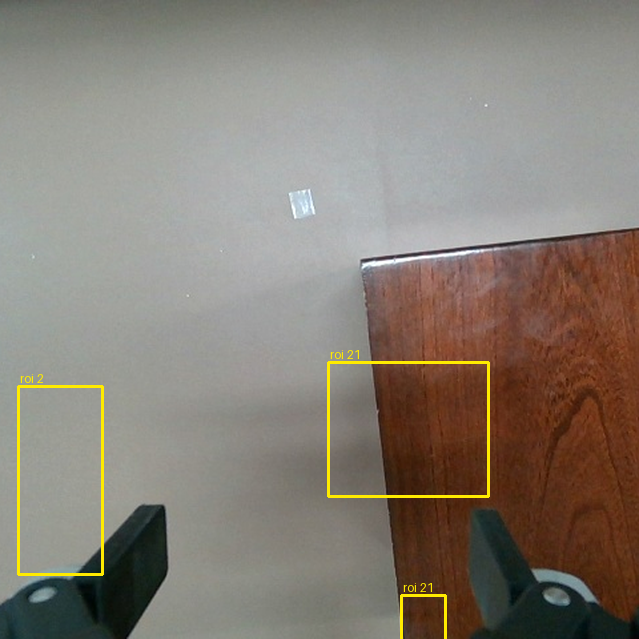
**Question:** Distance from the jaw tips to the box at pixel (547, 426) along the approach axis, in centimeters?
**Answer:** The fingertips would draw even with the box at pixel (547, 426) after a forward move of 21.6 cm.

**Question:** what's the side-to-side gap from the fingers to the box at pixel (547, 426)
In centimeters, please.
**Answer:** Relative to the jaws, the side-to-side position of the box at pixel (547, 426) is 15.5 cm right.

